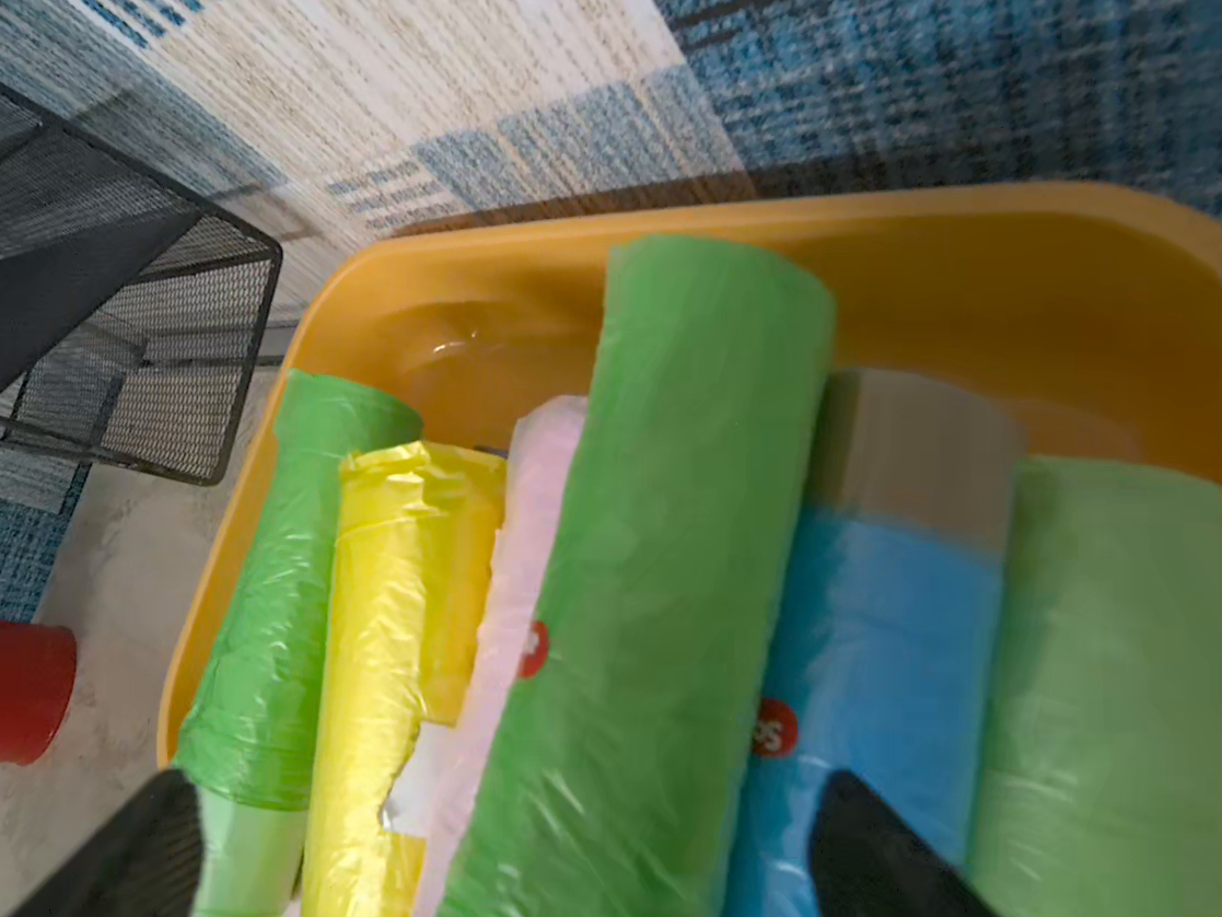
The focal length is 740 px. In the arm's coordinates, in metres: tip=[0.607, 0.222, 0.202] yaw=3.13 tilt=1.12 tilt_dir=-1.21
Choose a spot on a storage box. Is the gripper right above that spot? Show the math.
Storage box: pixel (946, 234)
Spot straight below the gripper: (587, 832)
Gap right in the image ≈ 0.068 m
Gap up in the image ≈ 0.134 m
Image right, in the arm's axes = (cos(yaw), sin(yaw)) = (cos(3.13), sin(3.13)) = (-1.000, 0.012)
Image up, in the arm's axes = (-sin(yaw), cos(yaw)) = (-0.012, -1.000)
Move = gap right × image right + gap up × image up = 0.068 × (-1.000, 0.012) + 0.134 × (-0.012, -1.000) = (-0.070, -0.133) m
Goal = tip + move = (0.607, 0.222) + (-0.070, -0.133) = (0.537, 0.089) m
Length of the move = √((-0.070)² + (-0.133)²) = 0.150 m
Lined up (within 0.02 m)? 0.150 ≥ 0.02, so no
